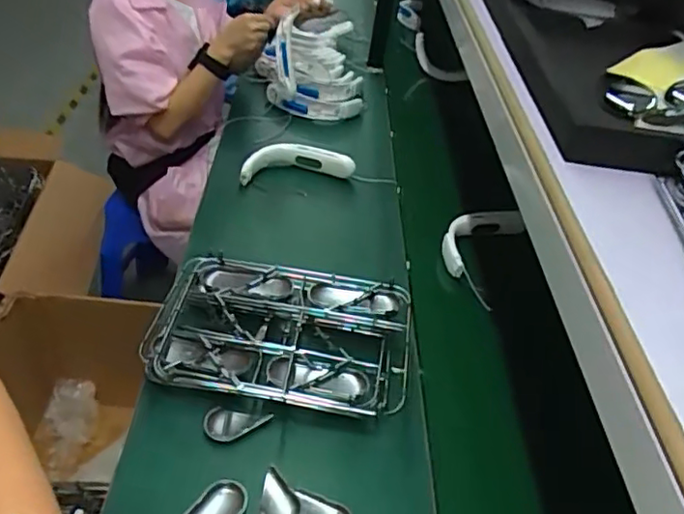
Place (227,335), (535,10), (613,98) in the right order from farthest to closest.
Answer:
(227,335) > (535,10) > (613,98)

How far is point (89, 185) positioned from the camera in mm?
1727

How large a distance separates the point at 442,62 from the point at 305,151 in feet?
2.23

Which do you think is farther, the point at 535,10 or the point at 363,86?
the point at 363,86

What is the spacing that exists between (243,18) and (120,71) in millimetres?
268

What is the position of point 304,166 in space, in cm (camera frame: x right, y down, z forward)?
(-7.8, -18.8, 127.2)

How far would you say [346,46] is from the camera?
5.921 feet

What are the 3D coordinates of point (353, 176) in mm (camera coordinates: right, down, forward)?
(23, -169, 1277)

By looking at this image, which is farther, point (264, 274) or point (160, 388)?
point (264, 274)

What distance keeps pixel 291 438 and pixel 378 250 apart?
1.555 ft

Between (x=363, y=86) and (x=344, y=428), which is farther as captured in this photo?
(x=363, y=86)

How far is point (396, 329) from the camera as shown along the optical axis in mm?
892

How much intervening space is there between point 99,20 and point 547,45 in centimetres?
82.6

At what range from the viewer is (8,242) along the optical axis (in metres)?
1.66

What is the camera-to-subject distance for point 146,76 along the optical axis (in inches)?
47.72

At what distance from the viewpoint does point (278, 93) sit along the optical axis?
1.41 metres

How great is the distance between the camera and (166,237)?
57.61 inches

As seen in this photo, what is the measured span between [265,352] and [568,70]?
528 mm

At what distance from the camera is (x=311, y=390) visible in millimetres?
802

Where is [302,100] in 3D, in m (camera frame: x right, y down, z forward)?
(-0.092, -0.368, 1.438)

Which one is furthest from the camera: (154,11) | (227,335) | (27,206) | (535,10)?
(27,206)

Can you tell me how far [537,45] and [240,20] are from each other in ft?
2.23

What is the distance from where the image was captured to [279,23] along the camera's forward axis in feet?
4.22
